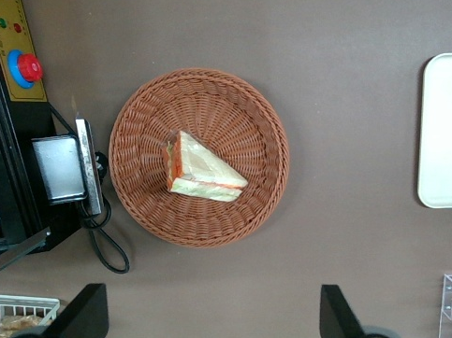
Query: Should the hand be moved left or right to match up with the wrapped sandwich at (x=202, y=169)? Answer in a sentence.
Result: Aligning the TCP with the wrapped sandwich at (x=202, y=169) requires a shift to the left.
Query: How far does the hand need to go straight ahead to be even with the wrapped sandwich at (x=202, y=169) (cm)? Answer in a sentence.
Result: Depth-wise, along the approach, the wrapped sandwich at (x=202, y=169) lies in front of the fingers by 38.6 centimetres.
